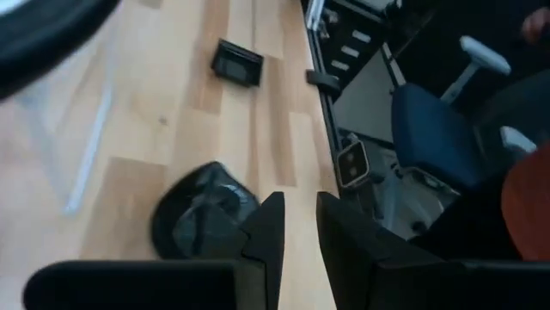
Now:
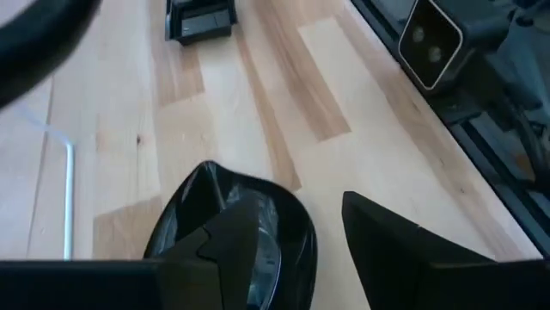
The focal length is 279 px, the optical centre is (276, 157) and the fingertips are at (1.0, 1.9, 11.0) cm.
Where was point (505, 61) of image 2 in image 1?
[380, 191]
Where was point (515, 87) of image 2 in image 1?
[377, 206]
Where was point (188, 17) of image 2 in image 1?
[226, 58]
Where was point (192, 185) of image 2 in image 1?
[210, 176]
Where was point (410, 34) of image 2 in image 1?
[346, 155]
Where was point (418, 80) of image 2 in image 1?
[340, 179]
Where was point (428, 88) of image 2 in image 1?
[343, 185]
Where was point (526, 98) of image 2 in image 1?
[379, 213]
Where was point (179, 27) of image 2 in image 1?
[217, 60]
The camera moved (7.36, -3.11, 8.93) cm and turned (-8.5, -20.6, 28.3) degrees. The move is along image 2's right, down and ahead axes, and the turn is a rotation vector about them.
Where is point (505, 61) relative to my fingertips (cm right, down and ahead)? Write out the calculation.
Match in image 1: (380, 191)
Lens distortion: small
Without the rotation = (380, 191) rotated by (8.5, 20.6, -28.3) degrees = (510, 58)
Disparity in x = 510 - 505 = 5 px, too small to triangulate
Depth by eye ≈ 14.1 cm
Right of the camera = (x - centre x) × depth / focal length = (505 - 276) × 14.1 / 279 = 11.6 cm
Down from the camera = (y - centre y) × depth / focal length = (61 - 157) × 14.1 / 279 = -4.9 cm
From the fingertips = (right, down, depth) - fingertips = (11.6, -4.9, 14.1) - (1.0, 1.9, 11.0) = (10.6, -6.8, 3.1) cm
Between the fingers? no
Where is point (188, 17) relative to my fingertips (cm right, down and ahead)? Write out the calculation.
Match in image 1: (226, 58)
Lens distortion: small
Without the rotation = (226, 58) rotated by (8.5, 20.6, -28.3) degrees = (271, 27)
Disparity in x = 271 - 188 = 83 px
Pixels from centre = 271 - 276 = -5 px
Depth = (focal length × move right - pixels from centre × move ahead) / disparity = (279 × 7.36 - (-5) × 8.93) / 83 = (2053.44 - (-44.65)) / 83 = 2098.09 / 83 = 25.3 cm
Right of the camera ≈ -8.0 cm
Down from the camera ≈ -12.9 cm
From the fingertips = (right, down, depth) - fingertips = (-8.0, -12.9, 25.3) - (1.0, 1.9, 11.0) = (-9.0, -14.8, 14.3) cm
Between the fingers? no
